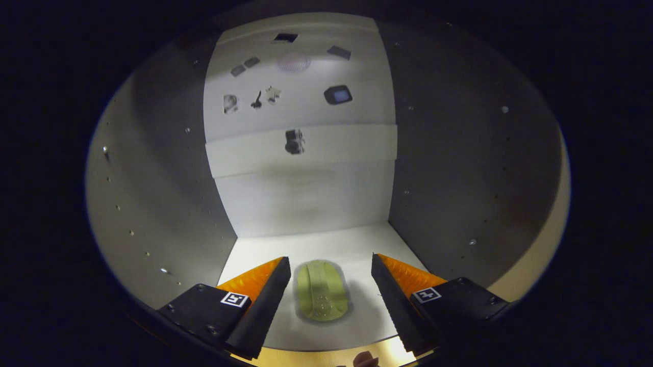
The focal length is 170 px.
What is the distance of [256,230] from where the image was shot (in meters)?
0.298

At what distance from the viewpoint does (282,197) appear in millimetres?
276

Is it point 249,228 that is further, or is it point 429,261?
point 249,228

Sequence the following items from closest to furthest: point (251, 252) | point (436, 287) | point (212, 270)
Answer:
point (436, 287) → point (212, 270) → point (251, 252)

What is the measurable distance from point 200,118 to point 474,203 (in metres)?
0.402

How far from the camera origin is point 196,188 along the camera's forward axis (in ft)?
0.630

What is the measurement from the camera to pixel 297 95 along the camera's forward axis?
0.700 feet

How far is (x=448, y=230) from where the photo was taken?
0.562 ft

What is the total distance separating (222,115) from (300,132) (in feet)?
0.455

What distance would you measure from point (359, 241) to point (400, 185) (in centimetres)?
13.7

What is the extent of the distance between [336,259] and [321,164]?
0.177m

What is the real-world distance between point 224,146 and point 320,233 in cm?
25.1

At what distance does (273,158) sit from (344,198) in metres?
0.144

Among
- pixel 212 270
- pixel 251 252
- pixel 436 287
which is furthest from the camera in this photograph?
pixel 251 252

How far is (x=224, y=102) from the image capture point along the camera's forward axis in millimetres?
194

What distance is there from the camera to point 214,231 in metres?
0.223

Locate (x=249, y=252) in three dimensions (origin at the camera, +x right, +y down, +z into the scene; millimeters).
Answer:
(-150, 131, 264)

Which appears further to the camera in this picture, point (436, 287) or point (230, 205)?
point (230, 205)

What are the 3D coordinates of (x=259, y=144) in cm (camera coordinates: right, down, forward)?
(-10.9, -8.1, 23.4)

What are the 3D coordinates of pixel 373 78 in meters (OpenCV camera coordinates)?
(0.073, -0.217, 0.215)

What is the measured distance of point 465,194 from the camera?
0.463ft

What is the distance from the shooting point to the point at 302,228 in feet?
1.016
